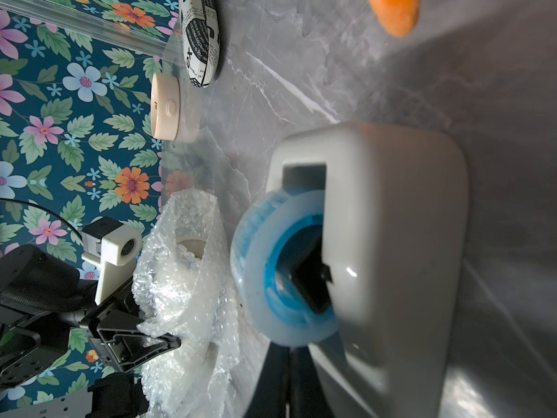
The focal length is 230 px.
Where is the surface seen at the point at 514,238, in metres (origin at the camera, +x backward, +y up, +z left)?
(-0.070, -0.008, -0.071)

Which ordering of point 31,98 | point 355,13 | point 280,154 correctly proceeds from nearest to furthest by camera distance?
point 280,154 < point 355,13 < point 31,98

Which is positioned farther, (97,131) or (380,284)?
(97,131)

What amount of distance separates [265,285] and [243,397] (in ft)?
0.714

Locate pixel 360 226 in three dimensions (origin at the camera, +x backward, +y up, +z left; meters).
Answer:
(-0.059, -0.004, -0.021)

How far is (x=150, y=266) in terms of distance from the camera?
0.626ft

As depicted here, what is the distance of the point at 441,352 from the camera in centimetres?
8.0

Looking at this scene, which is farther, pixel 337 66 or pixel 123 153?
pixel 123 153

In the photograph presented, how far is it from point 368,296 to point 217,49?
11.02 inches

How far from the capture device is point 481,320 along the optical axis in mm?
77

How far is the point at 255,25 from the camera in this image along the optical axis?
0.668 ft

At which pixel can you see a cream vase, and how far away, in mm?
(189, 246), 204 mm

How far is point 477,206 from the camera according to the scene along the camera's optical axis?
0.077 metres

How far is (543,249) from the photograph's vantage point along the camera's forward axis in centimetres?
6.5

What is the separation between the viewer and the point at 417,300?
0.228 ft

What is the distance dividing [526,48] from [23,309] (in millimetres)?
440

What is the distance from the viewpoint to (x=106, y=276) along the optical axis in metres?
0.261
